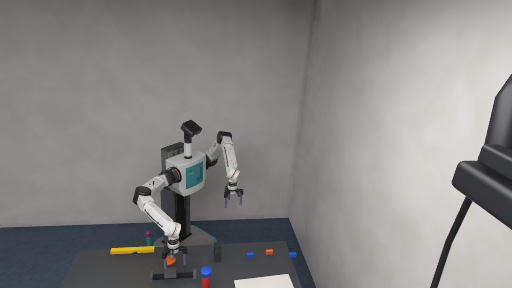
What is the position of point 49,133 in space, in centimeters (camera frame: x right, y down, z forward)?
(-200.5, -10.2, 310.0)

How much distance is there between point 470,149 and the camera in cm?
126.1

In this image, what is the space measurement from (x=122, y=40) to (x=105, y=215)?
1.914 m

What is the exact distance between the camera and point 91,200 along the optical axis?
3451mm

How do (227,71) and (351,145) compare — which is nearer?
(351,145)

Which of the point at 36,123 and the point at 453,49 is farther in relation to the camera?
the point at 36,123

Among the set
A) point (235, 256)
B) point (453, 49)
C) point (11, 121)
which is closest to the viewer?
point (453, 49)

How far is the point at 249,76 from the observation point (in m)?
3.167

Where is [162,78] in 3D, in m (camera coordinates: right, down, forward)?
(-0.893, -0.626, 3.051)

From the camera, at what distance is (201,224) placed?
369.9 centimetres

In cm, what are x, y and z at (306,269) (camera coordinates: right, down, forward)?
(50.1, 124.5, 316.7)

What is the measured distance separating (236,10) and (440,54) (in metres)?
1.968

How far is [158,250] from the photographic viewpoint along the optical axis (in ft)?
7.255

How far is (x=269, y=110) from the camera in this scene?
10.960ft

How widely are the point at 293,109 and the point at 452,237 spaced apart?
8.124 feet

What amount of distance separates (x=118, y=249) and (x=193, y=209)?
161.7 cm

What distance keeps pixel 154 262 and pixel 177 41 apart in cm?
191.6

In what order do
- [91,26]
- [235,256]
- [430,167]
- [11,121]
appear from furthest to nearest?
[11,121] → [91,26] → [235,256] → [430,167]

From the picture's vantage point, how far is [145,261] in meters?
2.111

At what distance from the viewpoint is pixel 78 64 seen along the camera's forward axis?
2.893m

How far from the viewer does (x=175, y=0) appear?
2802 mm

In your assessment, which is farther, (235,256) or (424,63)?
(235,256)

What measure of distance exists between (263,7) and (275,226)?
93.67 inches
